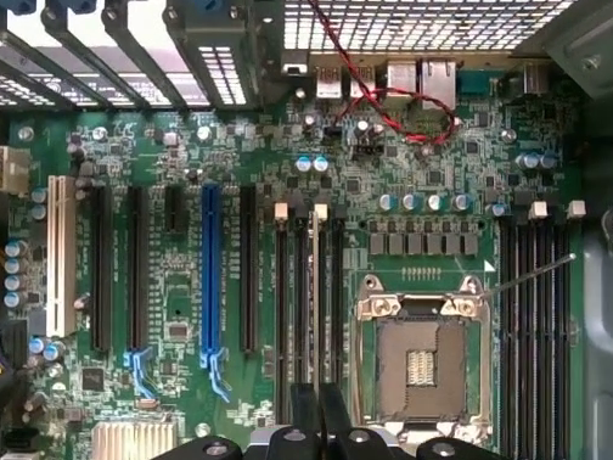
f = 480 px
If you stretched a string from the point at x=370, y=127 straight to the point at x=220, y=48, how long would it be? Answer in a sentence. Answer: The real-world distance between the point at x=370, y=127 and the point at x=220, y=48 is approximately 11.8 cm.
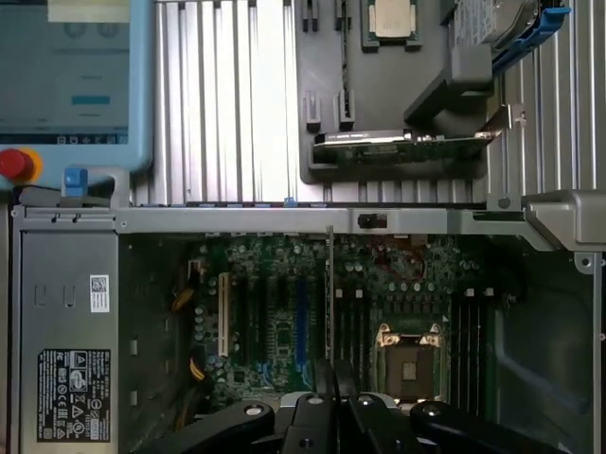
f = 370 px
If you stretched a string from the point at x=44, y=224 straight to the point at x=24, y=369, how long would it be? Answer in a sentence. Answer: The real-world distance between the point at x=44, y=224 and the point at x=24, y=369 is approximately 10.1 cm.
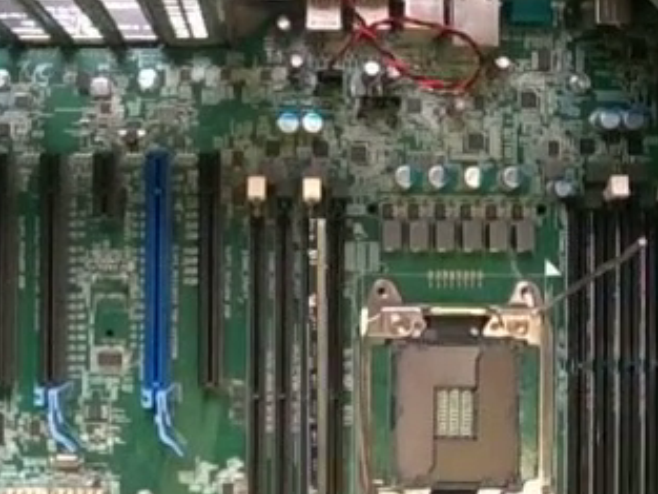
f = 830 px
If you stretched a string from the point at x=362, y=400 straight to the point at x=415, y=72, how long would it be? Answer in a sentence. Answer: The real-world distance between the point at x=362, y=400 and the point at x=415, y=72 is approximately 13.0 cm.
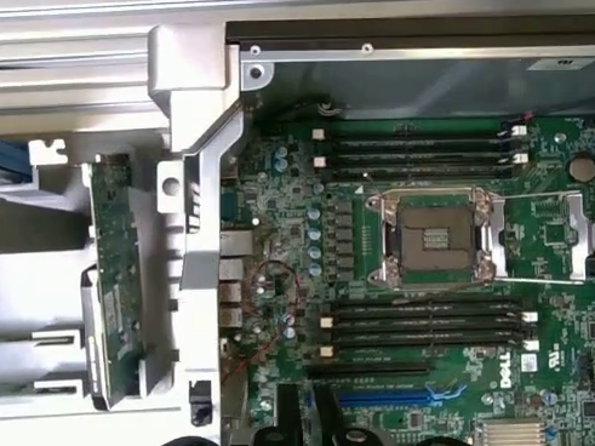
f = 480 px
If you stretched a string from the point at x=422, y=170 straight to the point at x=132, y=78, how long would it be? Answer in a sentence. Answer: The real-world distance between the point at x=422, y=170 and the point at x=132, y=78 is approximately 24.0 cm.
